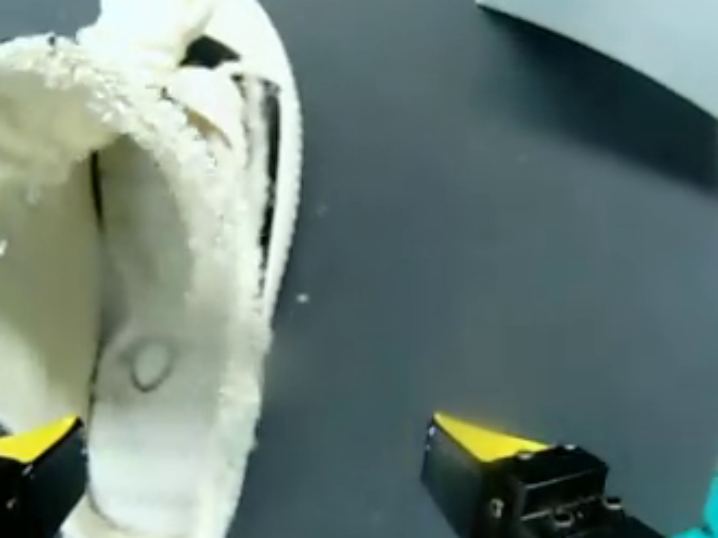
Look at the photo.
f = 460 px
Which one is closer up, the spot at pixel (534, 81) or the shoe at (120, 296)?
The shoe at (120, 296).

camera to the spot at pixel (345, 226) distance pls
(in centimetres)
Roughly 20.9cm.

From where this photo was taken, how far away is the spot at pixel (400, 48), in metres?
Roughly 0.226m.

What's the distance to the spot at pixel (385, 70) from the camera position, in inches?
Roughly 8.7in.

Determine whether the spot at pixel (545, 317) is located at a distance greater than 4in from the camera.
Yes.

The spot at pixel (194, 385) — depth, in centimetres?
Roughly 17.8cm.

